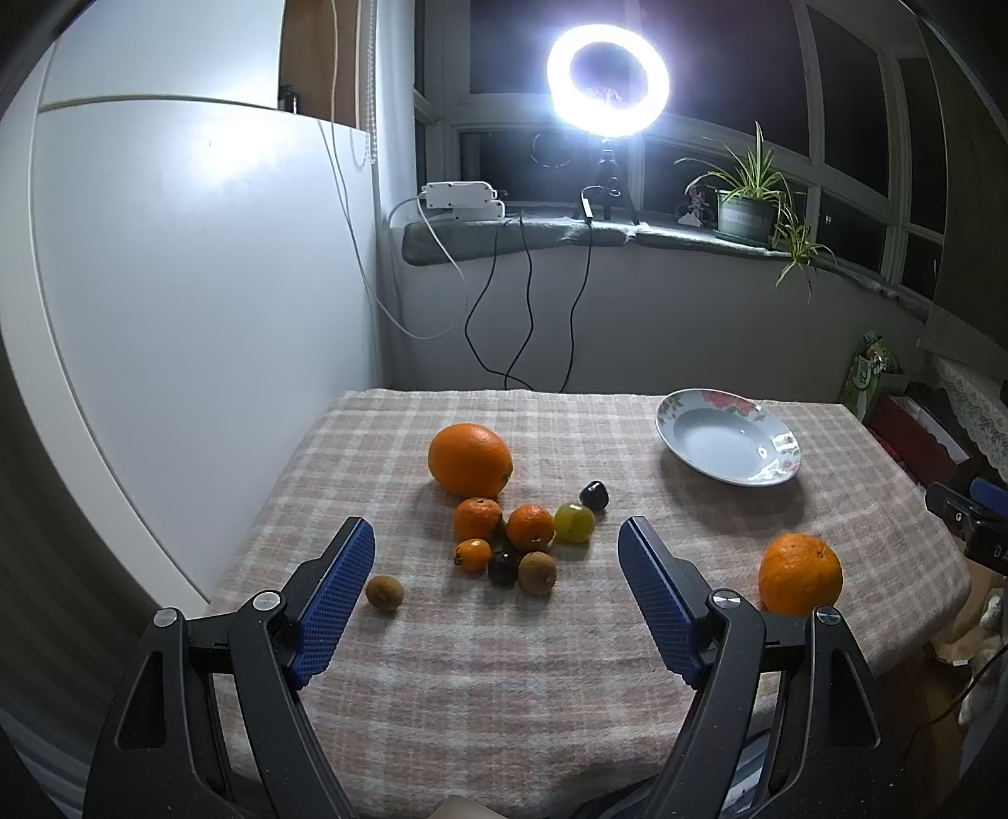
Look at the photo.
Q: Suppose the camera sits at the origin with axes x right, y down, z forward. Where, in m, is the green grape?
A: (0.060, 0.081, 0.291)
